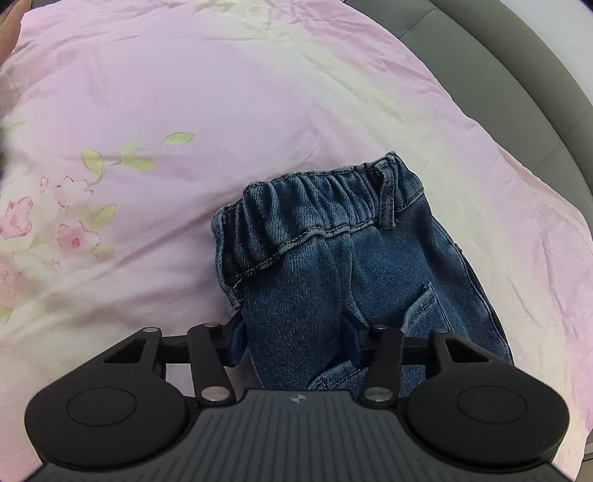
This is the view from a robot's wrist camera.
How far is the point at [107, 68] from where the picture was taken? 0.187 metres
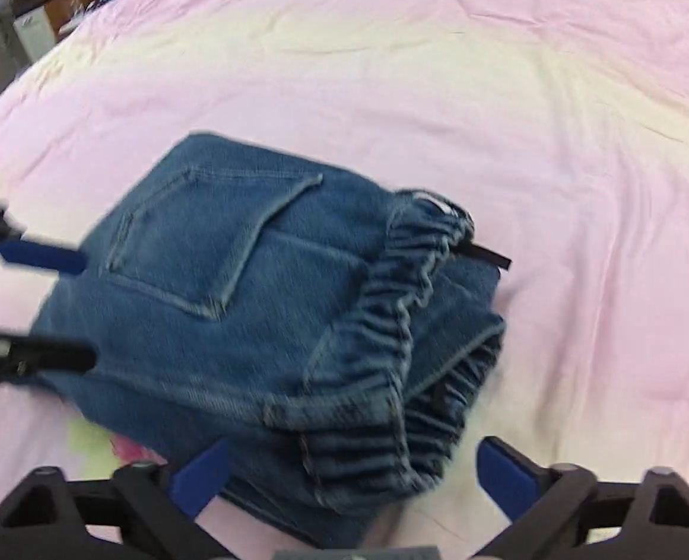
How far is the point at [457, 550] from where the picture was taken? 0.201 metres
